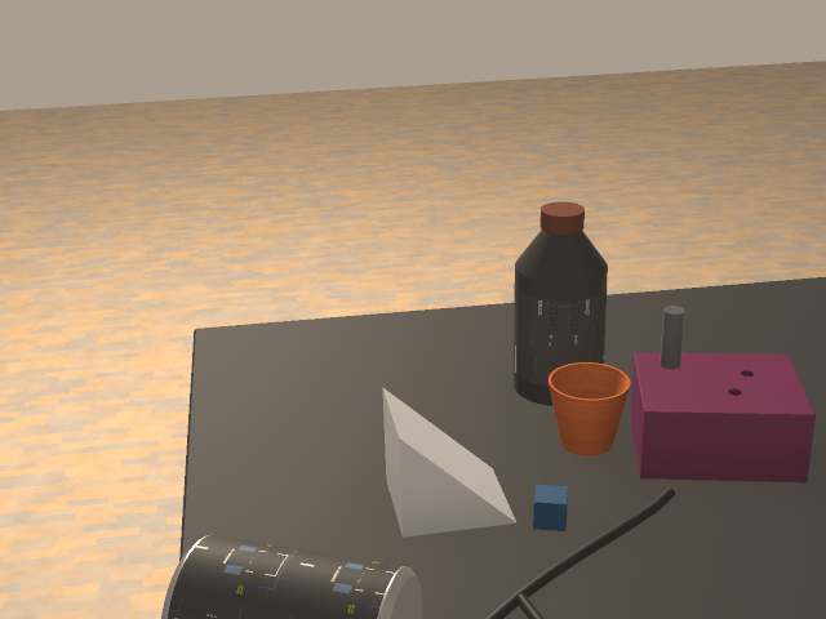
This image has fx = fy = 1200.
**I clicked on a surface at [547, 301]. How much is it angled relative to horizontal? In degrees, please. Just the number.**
89

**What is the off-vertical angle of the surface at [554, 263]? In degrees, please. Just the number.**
36

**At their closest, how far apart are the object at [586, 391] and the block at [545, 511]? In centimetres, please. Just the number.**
6.3

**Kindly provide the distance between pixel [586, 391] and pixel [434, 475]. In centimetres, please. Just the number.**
16.1

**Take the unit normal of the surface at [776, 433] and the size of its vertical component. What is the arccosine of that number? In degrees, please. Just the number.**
90

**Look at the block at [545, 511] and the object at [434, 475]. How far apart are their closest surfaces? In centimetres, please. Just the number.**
1.0

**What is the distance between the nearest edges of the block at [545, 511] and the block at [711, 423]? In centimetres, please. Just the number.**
6.2

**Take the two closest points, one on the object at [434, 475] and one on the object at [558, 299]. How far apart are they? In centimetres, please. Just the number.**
9.3

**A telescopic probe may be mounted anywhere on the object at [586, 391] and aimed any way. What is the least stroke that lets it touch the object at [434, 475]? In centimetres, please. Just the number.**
5.3

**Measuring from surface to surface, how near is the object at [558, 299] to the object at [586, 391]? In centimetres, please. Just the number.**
2.5

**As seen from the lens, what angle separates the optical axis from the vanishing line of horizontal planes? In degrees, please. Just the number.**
24

